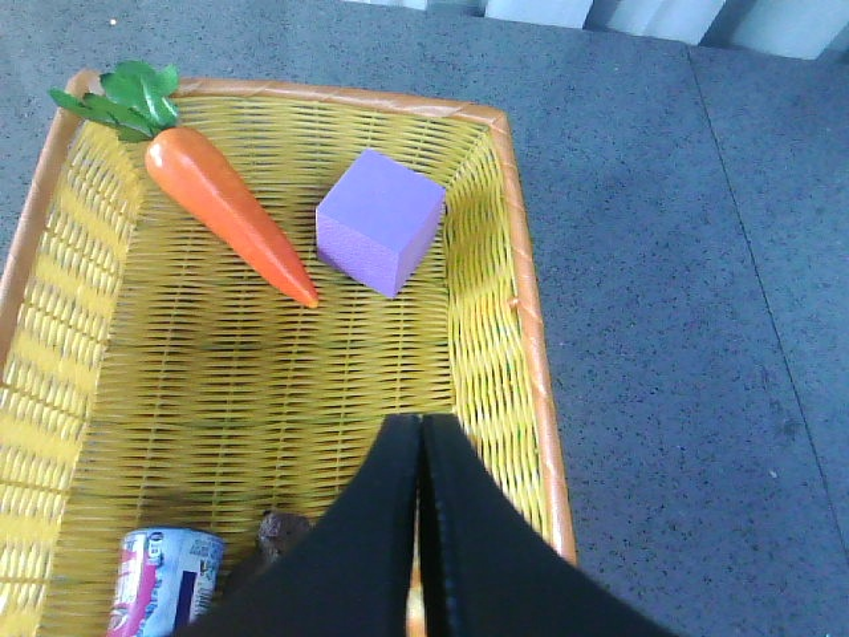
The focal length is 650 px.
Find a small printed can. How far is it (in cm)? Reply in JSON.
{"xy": [169, 563], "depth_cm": 30.2}
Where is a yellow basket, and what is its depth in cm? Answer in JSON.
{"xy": [175, 394], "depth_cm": 38.6}
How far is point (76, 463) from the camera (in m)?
0.359
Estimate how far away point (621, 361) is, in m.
0.454
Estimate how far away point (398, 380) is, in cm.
41.3
